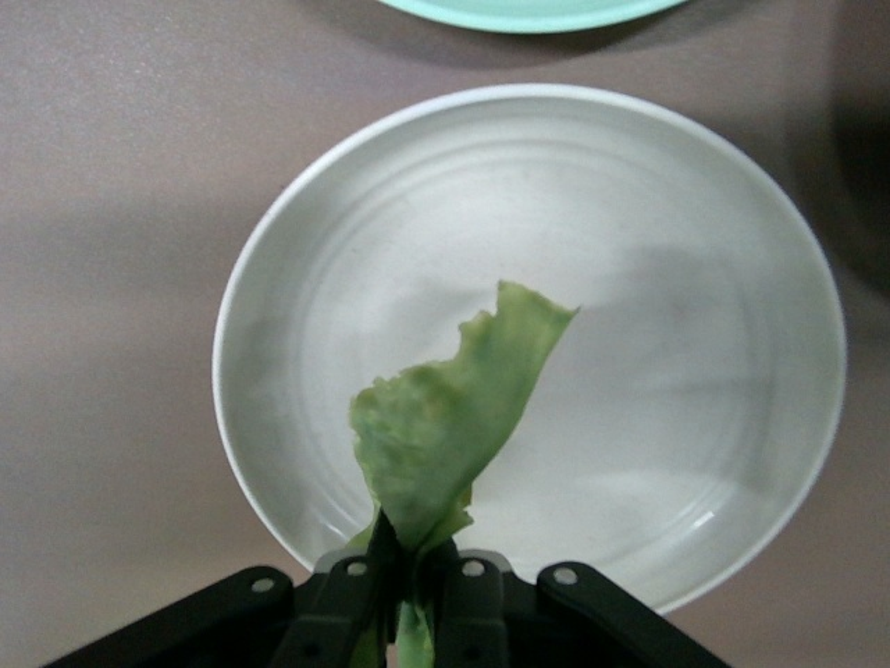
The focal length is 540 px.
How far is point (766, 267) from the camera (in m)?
0.160
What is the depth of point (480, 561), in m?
0.121
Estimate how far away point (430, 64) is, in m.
0.157
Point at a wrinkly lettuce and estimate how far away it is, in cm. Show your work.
Location: (431, 425)
Opposite edges: (388, 380), (506, 438)
Size in pixels = sqrt((506 - 388)^2 + (438 - 380)^2) = 131 px
Real size ≈ 3.3 cm
Depth = focal length * real size / size in pixels = 540 * 3.3 / 131 = 13.6 cm
